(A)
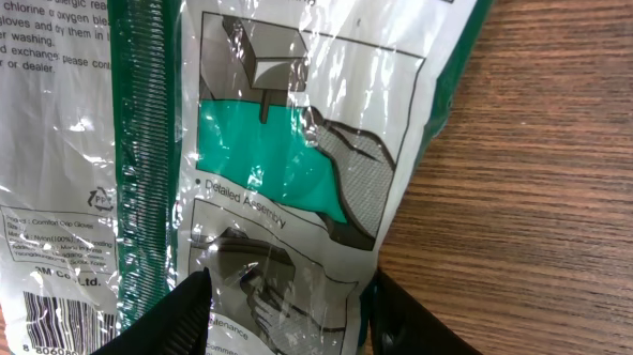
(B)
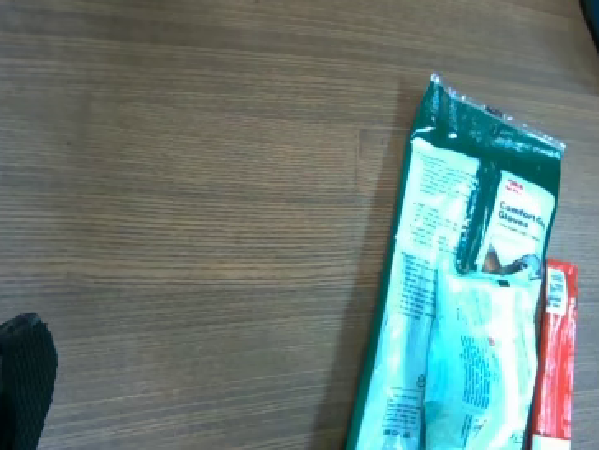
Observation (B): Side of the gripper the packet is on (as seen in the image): right
